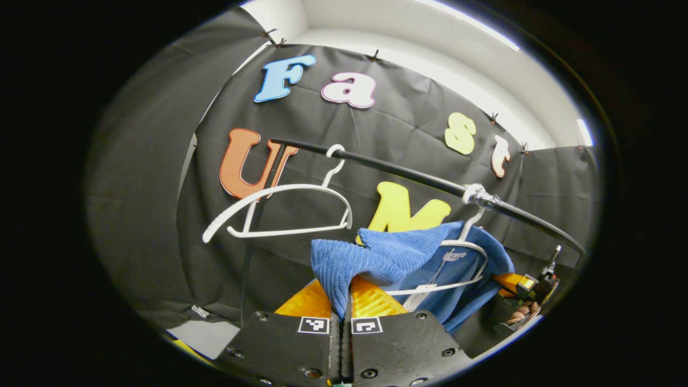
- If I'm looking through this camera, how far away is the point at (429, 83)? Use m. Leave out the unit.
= 0.564
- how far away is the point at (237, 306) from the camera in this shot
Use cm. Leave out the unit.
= 67.5
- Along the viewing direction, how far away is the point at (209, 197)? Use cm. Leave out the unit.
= 52.4
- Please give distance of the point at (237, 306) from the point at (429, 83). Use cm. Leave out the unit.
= 171.9
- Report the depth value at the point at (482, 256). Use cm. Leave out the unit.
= 18.2
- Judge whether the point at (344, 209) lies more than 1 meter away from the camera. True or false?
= False
